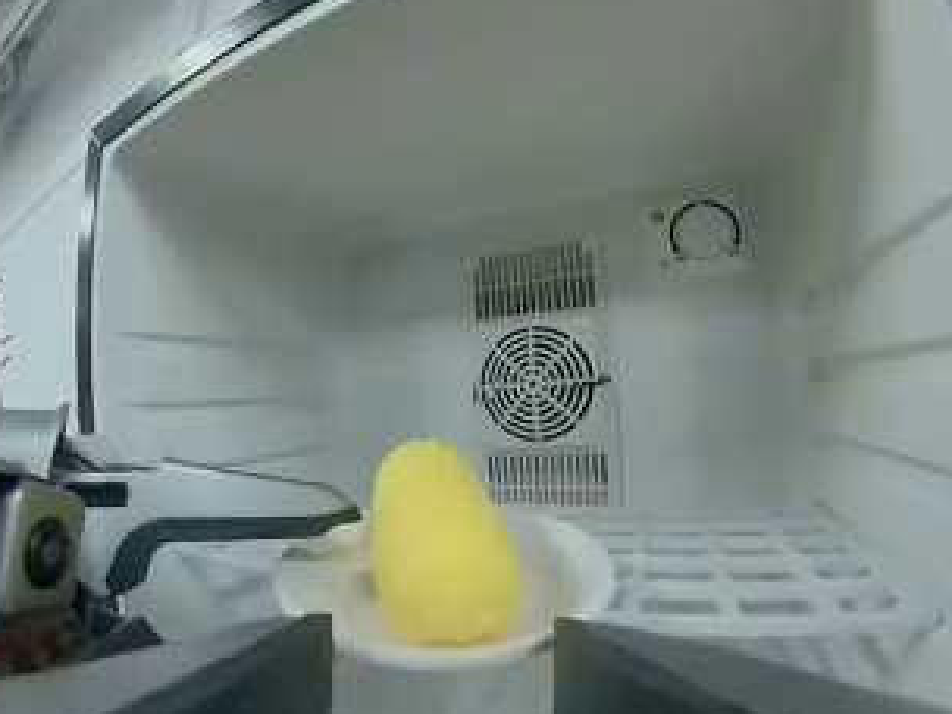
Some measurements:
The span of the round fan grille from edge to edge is 0.081 m.
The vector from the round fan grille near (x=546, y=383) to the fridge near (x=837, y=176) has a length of 0.208 m.
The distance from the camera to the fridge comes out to 0.165 m.
